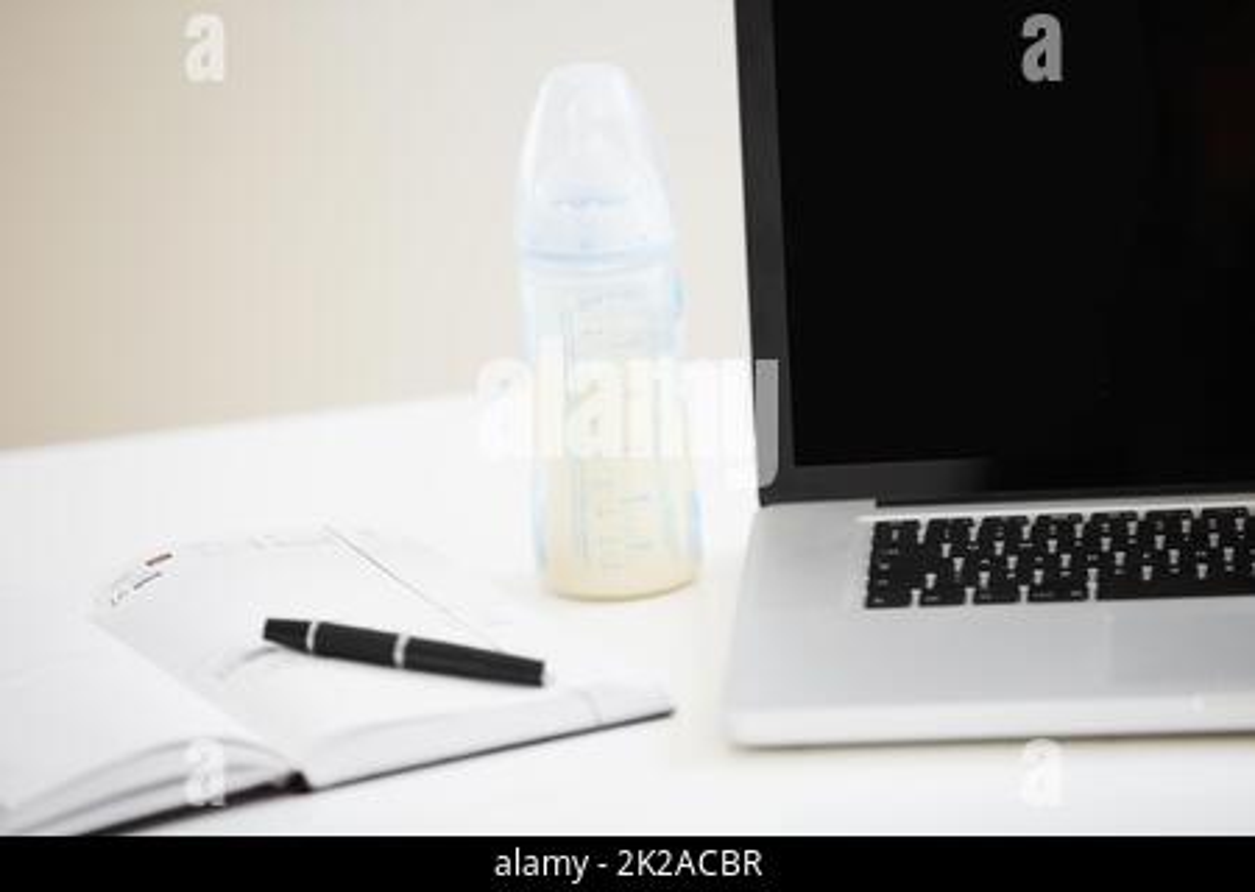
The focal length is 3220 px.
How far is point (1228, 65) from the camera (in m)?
1.388
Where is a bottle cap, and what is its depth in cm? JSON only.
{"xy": [592, 171], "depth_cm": 139.7}
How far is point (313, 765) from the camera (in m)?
1.212
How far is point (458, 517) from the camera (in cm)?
159.4
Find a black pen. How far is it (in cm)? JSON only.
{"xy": [402, 650], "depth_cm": 127.4}
